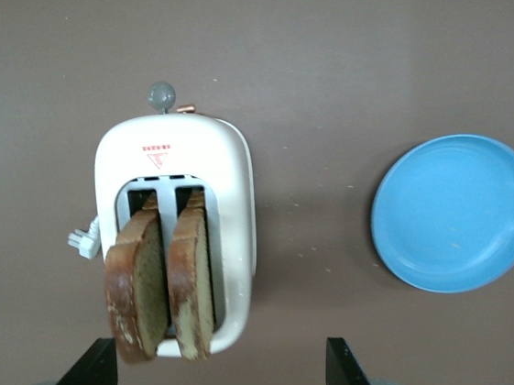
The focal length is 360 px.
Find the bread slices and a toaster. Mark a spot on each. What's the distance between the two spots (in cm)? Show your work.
Bread slices: at (157, 284), depth ≈ 30.0 cm
Toaster: at (228, 207), depth ≈ 30.4 cm
Difference in the image plane ≈ 8.9 cm
Depth difference = 30.4 - 30.0 = 0.4 cm
Straight-line distance = √(difference in the image plane² + depth difference²) = √(8.9² + 0.4²) = 8.9 cm
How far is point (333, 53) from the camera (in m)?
0.424
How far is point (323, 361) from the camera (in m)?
0.502
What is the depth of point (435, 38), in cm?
41.6
